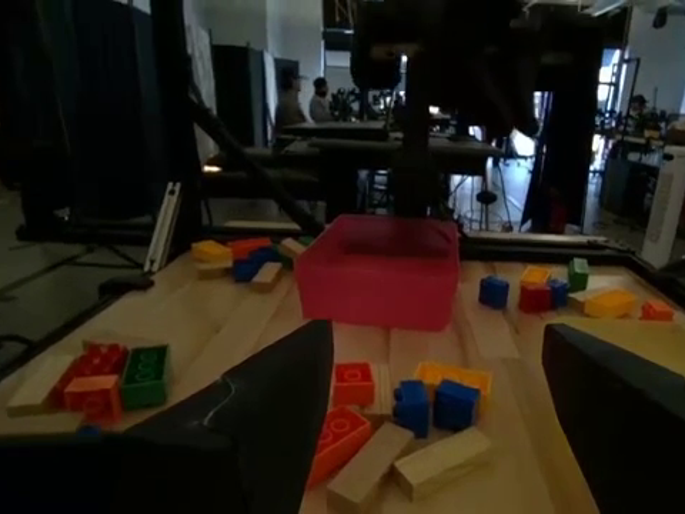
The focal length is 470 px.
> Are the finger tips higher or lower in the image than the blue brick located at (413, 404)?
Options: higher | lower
higher
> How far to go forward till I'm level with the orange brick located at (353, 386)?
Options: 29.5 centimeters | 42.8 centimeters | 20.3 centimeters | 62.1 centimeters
20.3 centimeters
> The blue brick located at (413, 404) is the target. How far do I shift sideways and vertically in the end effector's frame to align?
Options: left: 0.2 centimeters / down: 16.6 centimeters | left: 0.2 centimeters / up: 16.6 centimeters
left: 0.2 centimeters / down: 16.6 centimeters
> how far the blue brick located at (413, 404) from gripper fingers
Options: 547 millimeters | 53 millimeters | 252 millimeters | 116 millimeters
252 millimeters
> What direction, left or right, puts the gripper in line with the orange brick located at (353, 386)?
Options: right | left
left
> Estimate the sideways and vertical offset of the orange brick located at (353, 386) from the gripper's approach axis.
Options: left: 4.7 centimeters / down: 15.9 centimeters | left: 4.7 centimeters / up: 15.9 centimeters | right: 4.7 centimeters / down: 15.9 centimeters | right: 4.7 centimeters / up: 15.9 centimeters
left: 4.7 centimeters / down: 15.9 centimeters
